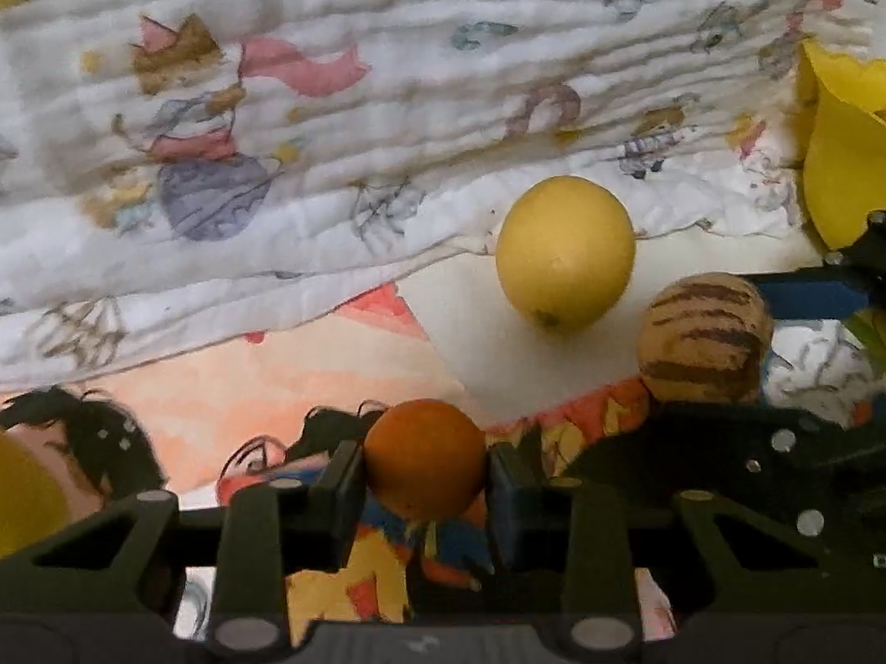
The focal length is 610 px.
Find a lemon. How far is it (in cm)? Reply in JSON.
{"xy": [566, 244], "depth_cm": 21.3}
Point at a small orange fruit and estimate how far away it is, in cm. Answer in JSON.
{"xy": [426, 453], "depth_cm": 14.5}
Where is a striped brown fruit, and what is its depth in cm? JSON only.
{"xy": [706, 332], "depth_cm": 16.9}
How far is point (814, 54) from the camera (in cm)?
27.9
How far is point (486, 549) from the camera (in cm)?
17.3
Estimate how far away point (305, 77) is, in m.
0.175
